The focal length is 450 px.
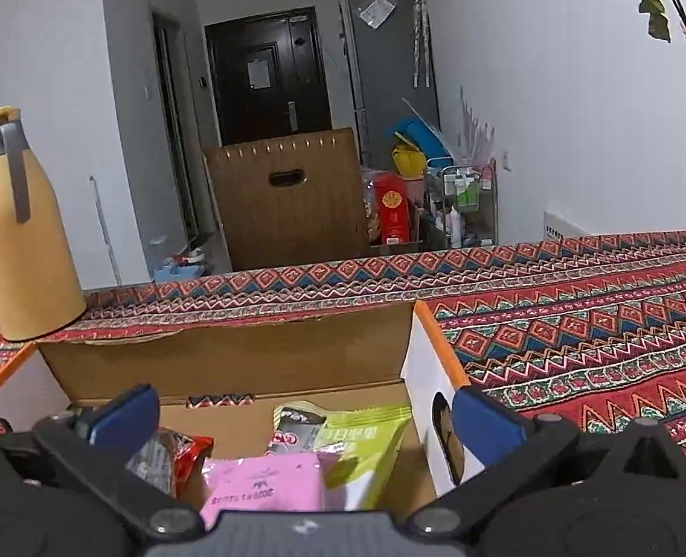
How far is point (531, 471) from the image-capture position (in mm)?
69

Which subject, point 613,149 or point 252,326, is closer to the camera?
point 252,326

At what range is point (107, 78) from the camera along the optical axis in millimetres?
2254

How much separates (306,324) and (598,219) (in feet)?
3.509

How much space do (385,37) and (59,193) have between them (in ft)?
7.792

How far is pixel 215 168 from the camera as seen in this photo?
1.074m

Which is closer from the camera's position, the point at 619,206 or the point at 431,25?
the point at 619,206

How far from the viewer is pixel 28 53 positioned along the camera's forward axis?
211.9 centimetres

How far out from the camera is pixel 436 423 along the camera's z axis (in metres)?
0.254

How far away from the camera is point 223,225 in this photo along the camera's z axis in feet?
3.571

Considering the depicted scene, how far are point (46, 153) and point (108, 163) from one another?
0.491 m

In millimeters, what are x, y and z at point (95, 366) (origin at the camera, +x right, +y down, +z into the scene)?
(-205, 74, 329)

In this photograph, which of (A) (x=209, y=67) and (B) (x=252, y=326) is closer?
(B) (x=252, y=326)

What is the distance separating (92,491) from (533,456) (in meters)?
0.077

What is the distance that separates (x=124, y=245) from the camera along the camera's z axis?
2.640 metres

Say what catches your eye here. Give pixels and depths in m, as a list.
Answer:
- box [234,355]: 0.331 m
- green packet [366,439]: 0.238 m
- red packet [179,451]: 0.264 m
- pink packet [267,481]: 0.184 m

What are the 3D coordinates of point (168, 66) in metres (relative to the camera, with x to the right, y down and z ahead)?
(-1.433, -1.795, 3.277)

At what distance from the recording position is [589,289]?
0.459 m
